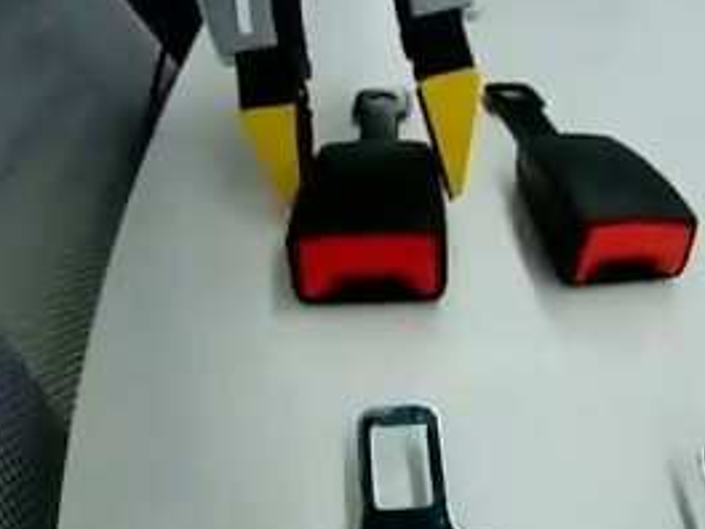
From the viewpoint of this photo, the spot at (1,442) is 6.6in away.
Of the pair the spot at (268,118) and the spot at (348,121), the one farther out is the spot at (348,121).
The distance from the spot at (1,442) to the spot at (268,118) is 6.0in.
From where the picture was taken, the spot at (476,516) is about 5.4in away.
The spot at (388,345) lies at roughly 7.2in from the camera.
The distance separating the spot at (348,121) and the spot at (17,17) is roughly 7.5in.
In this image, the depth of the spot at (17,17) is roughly 9.6in.
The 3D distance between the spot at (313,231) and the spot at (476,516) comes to 3.9in.
